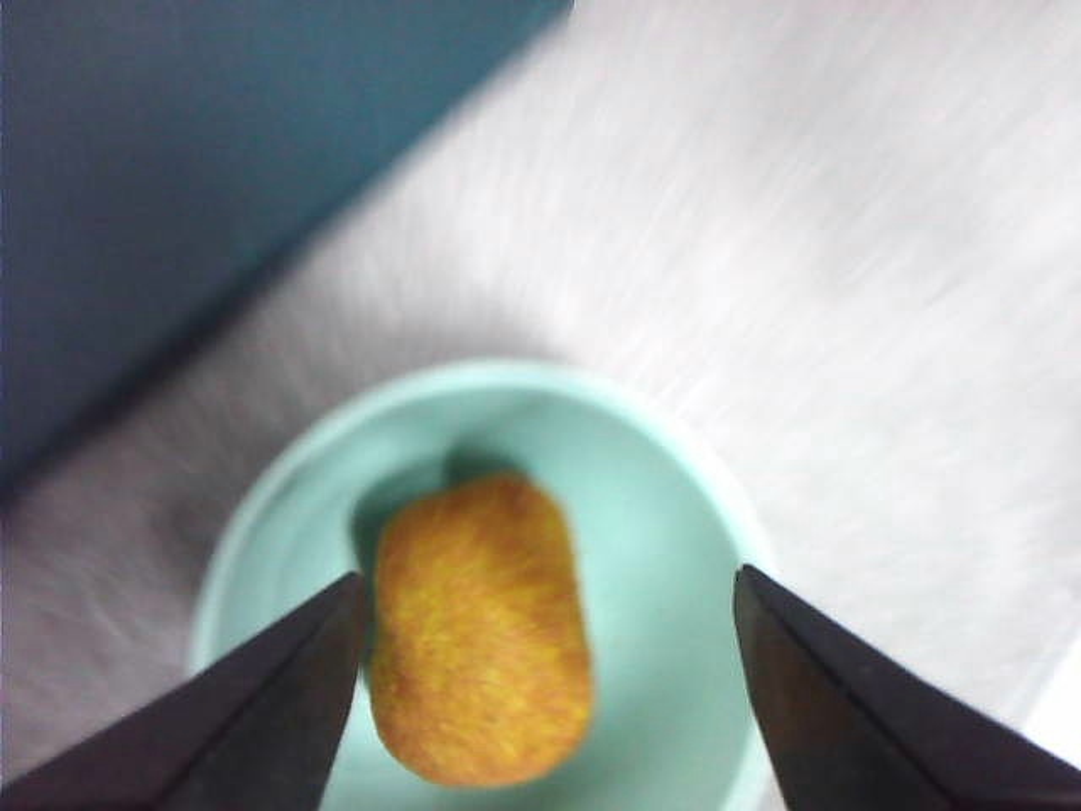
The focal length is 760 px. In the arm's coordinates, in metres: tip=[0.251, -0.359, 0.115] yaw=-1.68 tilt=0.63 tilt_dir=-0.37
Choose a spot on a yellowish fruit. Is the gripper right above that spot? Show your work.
Yellowish fruit: at (482, 625)
Going straight down, the gripper lands at: (519, 594)
Gap right in the picture: about -0.008 m
Gap up in the picture: about -0.006 m
Picture right, in the arm's axes = (cos(yaw), sin(yaw)) = (cos(-1.68), sin(-1.68)) = (-0.109, -0.994)
Picture up, in the arm's axes = (-sin(yaw), cos(yaw)) = (0.994, -0.109)
Move = gap right * picture right + gap up * picture up = -0.008 * (-0.109, -0.994) + (-0.006) * (0.994, -0.109) = (-0.005, 0.009) m
Target = tip + move = (0.251, -0.359) + (-0.005, 0.009) = (0.246, -0.350) m
Distance to move = sqrt((-0.005)^2 + 0.009^2) = 0.010 m
Lined up (within 0.02 m)? 0.010 < 0.02, so yes
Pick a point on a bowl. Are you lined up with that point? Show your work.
Bowl: at (669, 507)
Going straight down, the gripper lands at: (519, 594)
Gap right in the picture: about 0.038 m
Gap up in the picture: about 0.021 m
Picture right, in the arm's axes = (cos(yaw), sin(yaw)) = (cos(-1.68), sin(-1.68)) = (-0.109, -0.994)
Picture up, in the arm's axes = (-sin(yaw), cos(yaw)) = (0.994, -0.109)
Move = gap right * picture right + gap up * picture up = 0.038 * (-0.109, -0.994) + 0.021 * (0.994, -0.109) = (0.017, -0.040) m
Target = tip + move = (0.251, -0.359) + (0.017, -0.040) = (0.268, -0.399) m
Distance to move = sqrt(0.017^2 + (-0.040)^2) = 0.043 m
Lined up (within 0.02 m)? 0.043 >= 0.02, so no
